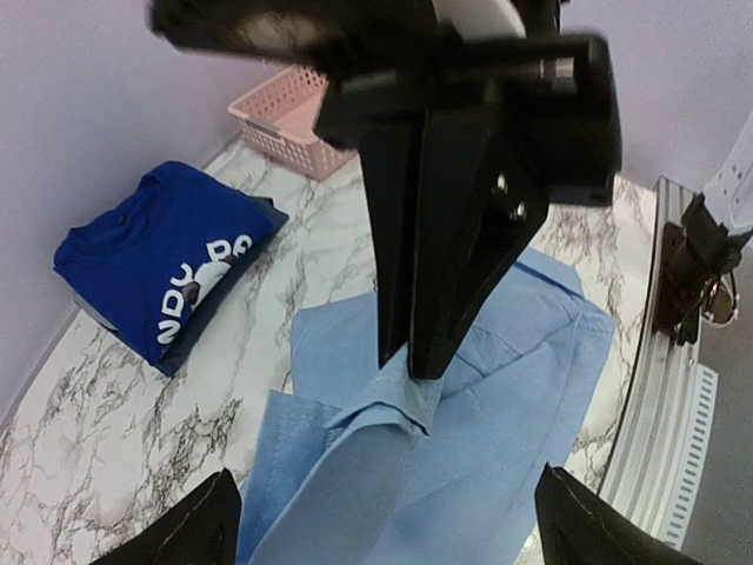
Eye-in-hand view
If you want to line up with the T-shirt at (147,261), is it a left or a right move?
Left

how far ahead along the gripper direction is the T-shirt at (147,261)
326 mm

Compute the distance between the fingertips and the light-blue shirt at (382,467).
19 mm

